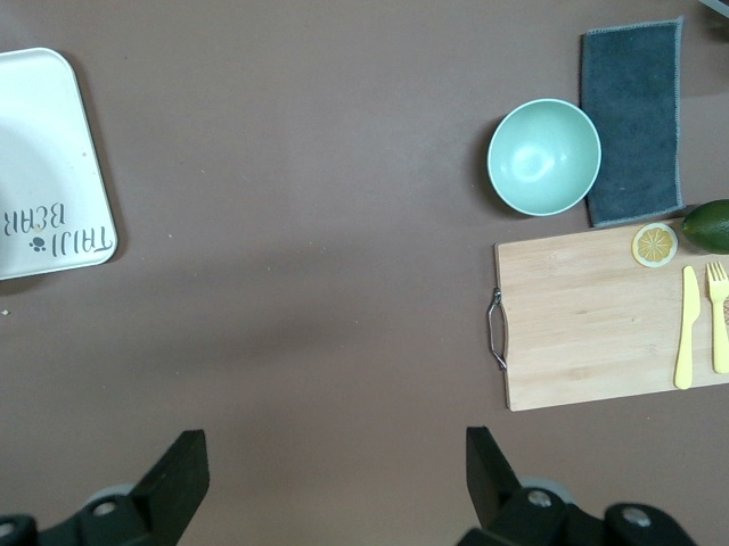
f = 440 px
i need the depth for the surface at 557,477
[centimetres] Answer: 64.0
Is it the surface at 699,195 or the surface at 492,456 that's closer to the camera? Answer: surface at 492,456
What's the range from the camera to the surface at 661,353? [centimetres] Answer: 60.0
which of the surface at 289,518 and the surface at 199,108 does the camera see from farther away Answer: surface at 289,518
